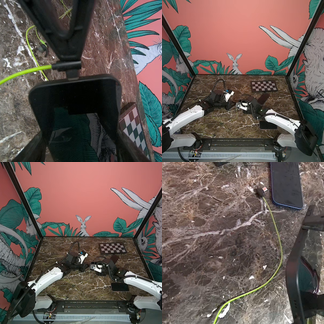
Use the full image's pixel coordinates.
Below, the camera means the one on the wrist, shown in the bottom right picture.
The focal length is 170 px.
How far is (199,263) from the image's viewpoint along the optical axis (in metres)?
0.27

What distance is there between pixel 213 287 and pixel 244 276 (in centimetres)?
4.5

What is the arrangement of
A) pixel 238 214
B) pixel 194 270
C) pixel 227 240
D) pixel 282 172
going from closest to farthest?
pixel 194 270 < pixel 227 240 < pixel 238 214 < pixel 282 172

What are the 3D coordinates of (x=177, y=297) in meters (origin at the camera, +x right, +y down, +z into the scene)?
(-0.077, 0.064, 0.245)

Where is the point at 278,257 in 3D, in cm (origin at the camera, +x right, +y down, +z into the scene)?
(6.2, 2.4, 29.9)

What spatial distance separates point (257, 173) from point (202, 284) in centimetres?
22.7

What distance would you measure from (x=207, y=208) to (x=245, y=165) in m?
0.12

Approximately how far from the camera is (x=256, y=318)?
253mm

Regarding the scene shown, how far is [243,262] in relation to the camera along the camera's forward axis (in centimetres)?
28.1

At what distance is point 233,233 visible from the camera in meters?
0.30

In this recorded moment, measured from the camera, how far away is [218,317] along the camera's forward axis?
0.801 feet

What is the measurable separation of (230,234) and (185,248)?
0.07 m

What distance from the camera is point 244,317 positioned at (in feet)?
0.82

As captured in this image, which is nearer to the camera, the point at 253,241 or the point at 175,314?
the point at 175,314

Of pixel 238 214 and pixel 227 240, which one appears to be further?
pixel 238 214

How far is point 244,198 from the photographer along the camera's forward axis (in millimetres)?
328

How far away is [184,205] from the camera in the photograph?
11.63 inches
